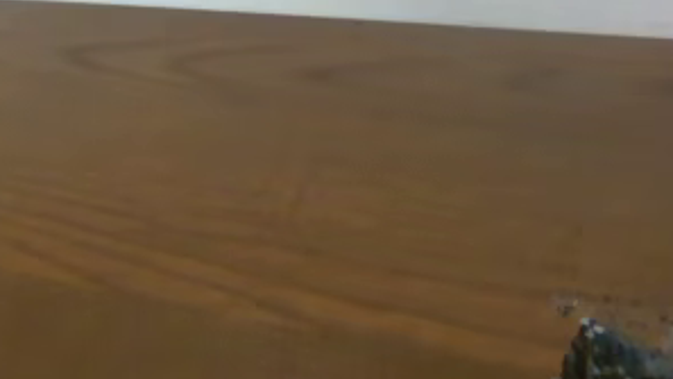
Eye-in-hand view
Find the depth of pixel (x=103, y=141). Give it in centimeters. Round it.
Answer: Roughly 45 cm from the viewpoint.
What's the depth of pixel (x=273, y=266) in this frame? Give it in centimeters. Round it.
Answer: Roughly 36 cm from the viewpoint.
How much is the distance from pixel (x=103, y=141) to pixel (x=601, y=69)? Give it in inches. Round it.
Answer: I'd say 13 in.
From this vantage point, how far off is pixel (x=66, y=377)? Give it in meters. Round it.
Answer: Roughly 0.30 m.
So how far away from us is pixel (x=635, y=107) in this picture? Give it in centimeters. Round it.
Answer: Looks like 50 cm.
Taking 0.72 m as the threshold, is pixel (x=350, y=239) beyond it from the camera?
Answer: nope
